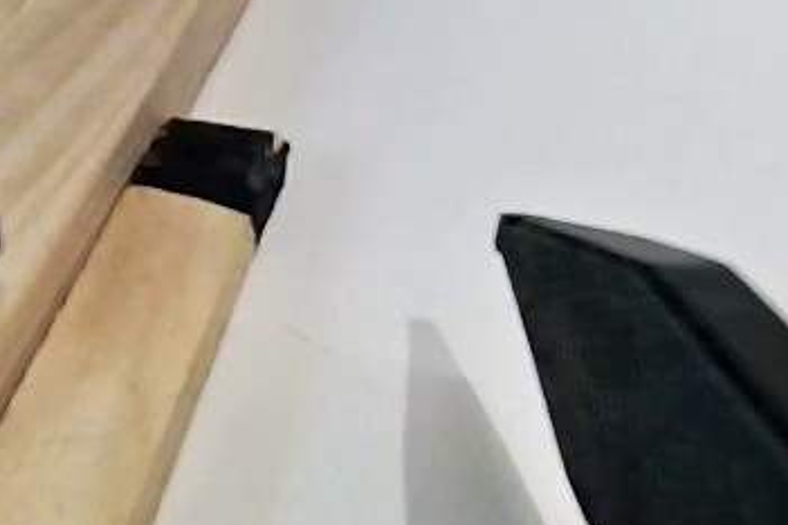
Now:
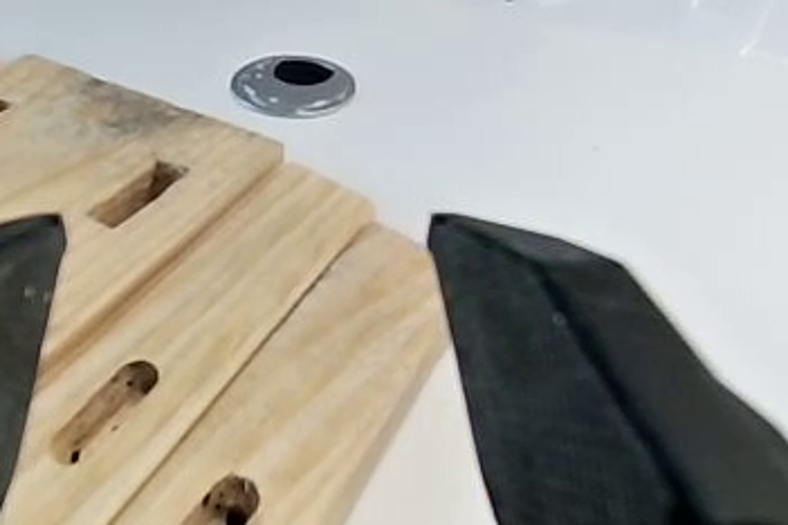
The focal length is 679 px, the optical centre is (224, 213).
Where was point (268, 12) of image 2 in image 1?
out of view
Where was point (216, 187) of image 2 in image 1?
out of view
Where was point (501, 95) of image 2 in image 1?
out of view
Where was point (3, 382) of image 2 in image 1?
on the gripper
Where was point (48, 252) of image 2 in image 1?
on the gripper
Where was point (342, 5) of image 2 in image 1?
out of view
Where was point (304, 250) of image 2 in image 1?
out of view
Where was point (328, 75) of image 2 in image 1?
out of view
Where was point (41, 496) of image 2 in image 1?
out of view
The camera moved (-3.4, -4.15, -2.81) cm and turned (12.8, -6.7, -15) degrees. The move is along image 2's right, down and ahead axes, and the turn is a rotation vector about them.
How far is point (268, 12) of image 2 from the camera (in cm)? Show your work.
Same point in image 1: out of view, so can't triangulate
Estimated depth ≈ 39.2 cm
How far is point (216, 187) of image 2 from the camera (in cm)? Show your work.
Same point in image 1: out of view, so can't triangulate
Estimated depth ≈ 21.6 cm
